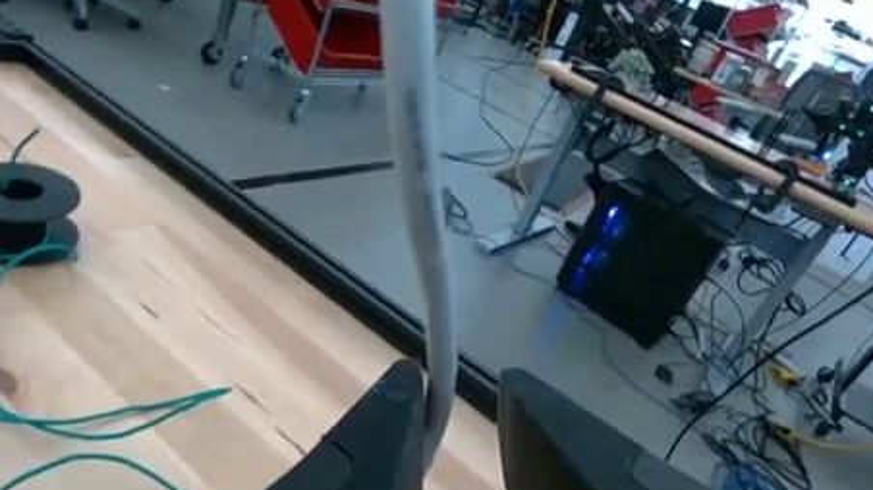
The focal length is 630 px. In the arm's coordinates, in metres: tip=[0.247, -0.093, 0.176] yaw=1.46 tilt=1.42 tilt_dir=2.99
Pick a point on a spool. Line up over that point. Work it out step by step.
Spool: at (18, 195)
Going straight down, the gripper lands: below the image
Offset right in the image ≈ -0.225 m
Offset up in the image ≈ 0.282 m
Image right, in the arm's axes = (cos(yaw), sin(yaw)) = (cos(1.46), sin(1.46)) = (0.111, 0.994)
Image up, in the arm's axes = (-sin(yaw), cos(yaw)) = (-0.994, 0.111)
Move = offset right · image right + offset up · image up = -0.225 · (0.111, 0.994) + 0.282 · (-0.994, 0.111) = (-0.305, -0.192) m
Goal = tip + move = (0.247, -0.093) + (-0.305, -0.192) = (-0.058, -0.285) m
Distance to move = √((-0.305)² + (-0.192)²) = 0.360 m
Lined up to begin with (within 0.02 m)? 0.360 ≥ 0.02, so no
